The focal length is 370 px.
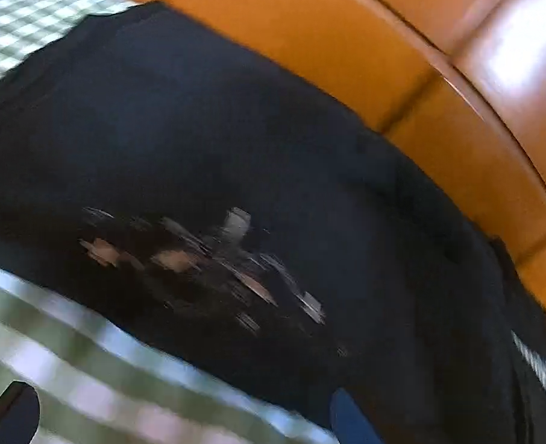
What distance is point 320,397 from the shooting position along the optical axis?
0.538ft

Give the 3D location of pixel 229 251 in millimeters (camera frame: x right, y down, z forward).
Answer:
(-21, 15, 183)

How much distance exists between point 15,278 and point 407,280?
0.253 metres

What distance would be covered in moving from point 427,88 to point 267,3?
23.6 centimetres

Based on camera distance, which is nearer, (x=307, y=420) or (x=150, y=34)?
(x=307, y=420)

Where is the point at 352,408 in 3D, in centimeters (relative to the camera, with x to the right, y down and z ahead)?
(2.3, 4.8, 8.9)

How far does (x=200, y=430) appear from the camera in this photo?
121mm

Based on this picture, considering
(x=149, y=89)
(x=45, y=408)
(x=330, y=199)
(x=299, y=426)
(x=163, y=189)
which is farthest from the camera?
(x=330, y=199)

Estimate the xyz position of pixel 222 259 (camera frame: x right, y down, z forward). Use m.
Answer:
(-0.025, 0.018, 0.178)

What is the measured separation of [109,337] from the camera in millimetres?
123

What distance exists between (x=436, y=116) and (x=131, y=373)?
1.688 ft

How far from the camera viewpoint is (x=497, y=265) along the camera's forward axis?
0.419 metres

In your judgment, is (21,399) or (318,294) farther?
(318,294)

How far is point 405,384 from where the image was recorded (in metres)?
0.208

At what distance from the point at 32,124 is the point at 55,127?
0.012m

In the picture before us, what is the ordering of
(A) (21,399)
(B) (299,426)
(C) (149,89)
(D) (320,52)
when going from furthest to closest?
(D) (320,52) > (C) (149,89) > (B) (299,426) > (A) (21,399)

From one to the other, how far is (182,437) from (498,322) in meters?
0.379

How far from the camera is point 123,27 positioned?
0.869ft

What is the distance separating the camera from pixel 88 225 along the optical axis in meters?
0.143

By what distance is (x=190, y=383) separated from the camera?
13.1 cm

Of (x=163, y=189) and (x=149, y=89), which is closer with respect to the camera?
(x=163, y=189)

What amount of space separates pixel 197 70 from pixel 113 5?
0.420 ft

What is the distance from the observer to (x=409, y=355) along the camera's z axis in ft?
0.737
